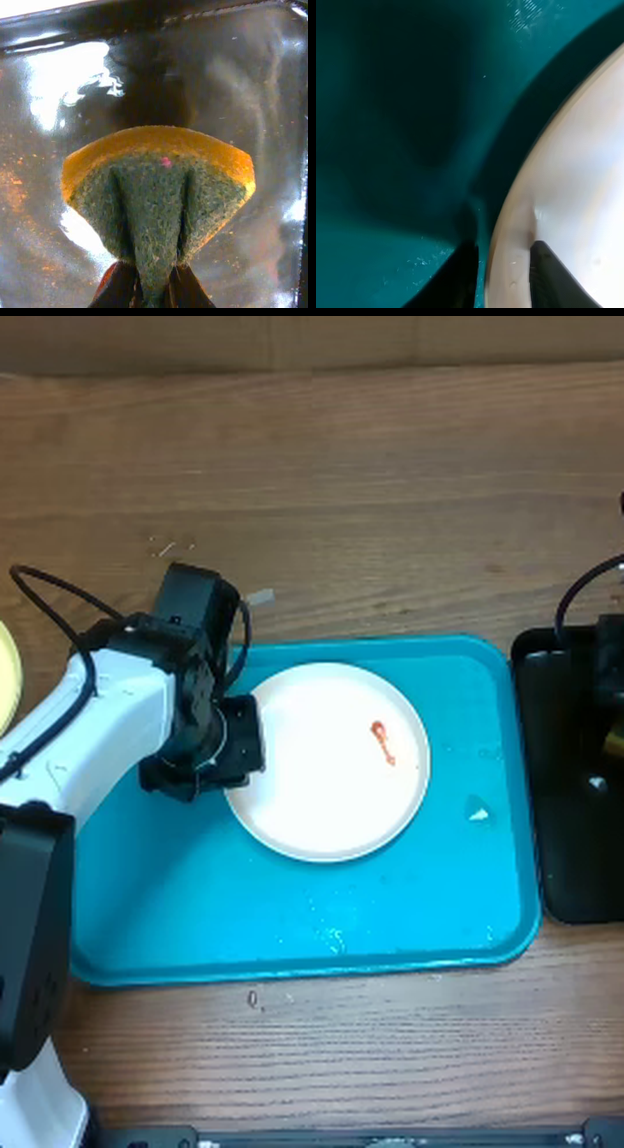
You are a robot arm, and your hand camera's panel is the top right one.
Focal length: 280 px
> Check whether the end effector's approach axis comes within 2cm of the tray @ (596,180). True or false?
False
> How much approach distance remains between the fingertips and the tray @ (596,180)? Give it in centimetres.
About 1.2cm
